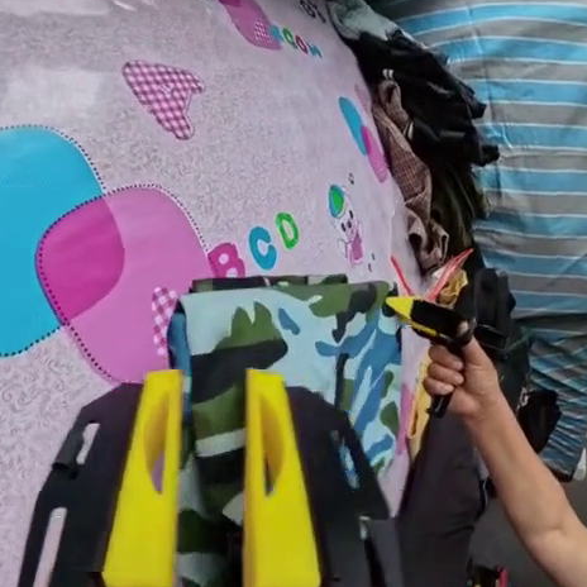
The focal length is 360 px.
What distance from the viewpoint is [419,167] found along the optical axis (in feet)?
2.906

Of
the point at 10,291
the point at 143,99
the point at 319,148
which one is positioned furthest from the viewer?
the point at 319,148

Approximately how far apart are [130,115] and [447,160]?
33.10 inches

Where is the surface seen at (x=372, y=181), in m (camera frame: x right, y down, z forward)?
(0.171, -0.236, 0.756)

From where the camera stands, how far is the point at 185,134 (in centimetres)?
31.2

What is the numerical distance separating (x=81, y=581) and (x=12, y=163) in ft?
0.773

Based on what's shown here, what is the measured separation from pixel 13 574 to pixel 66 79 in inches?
13.64

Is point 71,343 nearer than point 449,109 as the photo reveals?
Yes

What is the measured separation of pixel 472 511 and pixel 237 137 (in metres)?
0.795

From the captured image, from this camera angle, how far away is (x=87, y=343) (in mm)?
199

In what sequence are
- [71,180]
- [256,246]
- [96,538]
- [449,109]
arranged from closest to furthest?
[96,538]
[71,180]
[256,246]
[449,109]

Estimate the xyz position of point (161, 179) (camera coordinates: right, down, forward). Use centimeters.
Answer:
(-10.2, -9.8, 27.7)

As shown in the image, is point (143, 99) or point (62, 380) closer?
point (62, 380)

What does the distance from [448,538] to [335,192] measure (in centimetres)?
66.2

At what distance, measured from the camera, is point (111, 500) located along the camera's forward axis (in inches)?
2.40

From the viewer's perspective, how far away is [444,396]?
0.426m

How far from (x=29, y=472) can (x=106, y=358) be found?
0.090m

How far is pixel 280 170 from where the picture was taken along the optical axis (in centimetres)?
44.1

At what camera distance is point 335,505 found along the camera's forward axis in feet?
0.239

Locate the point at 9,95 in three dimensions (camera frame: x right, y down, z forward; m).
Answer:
(-0.175, -0.150, 0.177)

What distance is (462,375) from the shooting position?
1.388 feet

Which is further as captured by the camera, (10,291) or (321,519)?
(10,291)

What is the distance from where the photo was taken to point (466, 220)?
0.988 metres
